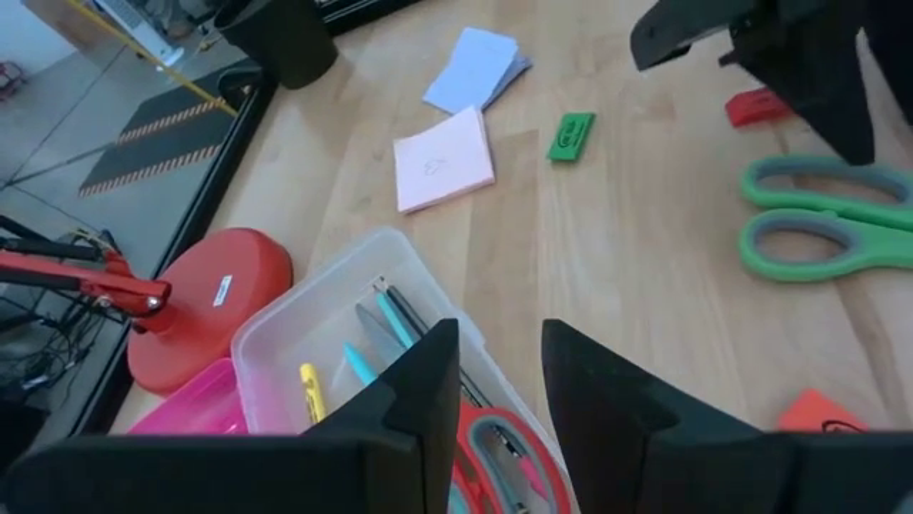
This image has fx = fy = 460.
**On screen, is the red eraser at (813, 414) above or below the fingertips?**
The red eraser at (813, 414) appears below the fingertips in the photo.

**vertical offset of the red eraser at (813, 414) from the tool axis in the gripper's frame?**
Shift 6.3 cm down.

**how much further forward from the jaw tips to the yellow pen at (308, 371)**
Something like 15.3 cm.

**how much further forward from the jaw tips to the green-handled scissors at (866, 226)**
Something like 10.3 cm.

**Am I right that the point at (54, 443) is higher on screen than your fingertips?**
No.

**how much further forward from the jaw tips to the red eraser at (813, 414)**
Something like 5.2 cm.

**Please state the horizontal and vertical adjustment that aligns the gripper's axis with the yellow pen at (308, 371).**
Move 10.6 cm left and 11.0 cm down.

